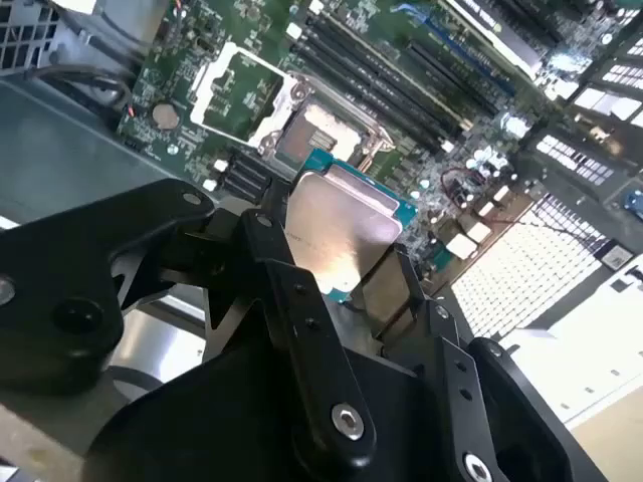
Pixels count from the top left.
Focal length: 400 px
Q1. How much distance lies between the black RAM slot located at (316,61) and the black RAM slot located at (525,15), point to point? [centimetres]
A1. 15.2

